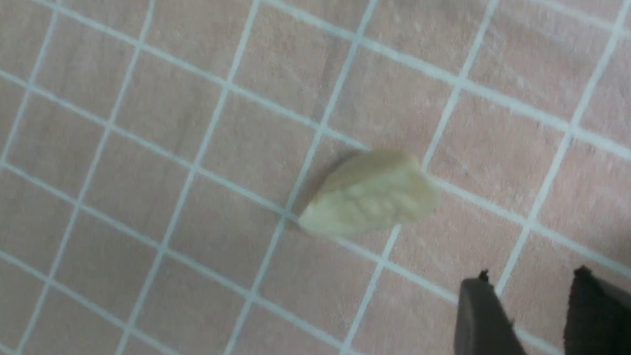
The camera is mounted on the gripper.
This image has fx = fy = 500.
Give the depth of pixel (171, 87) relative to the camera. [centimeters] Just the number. 24.2
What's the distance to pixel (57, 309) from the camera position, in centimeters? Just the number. 24.9
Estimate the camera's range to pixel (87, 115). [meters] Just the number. 0.250
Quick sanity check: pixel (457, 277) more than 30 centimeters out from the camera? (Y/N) N.
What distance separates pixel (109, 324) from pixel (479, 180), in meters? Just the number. 0.183
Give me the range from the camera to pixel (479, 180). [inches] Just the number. 8.3
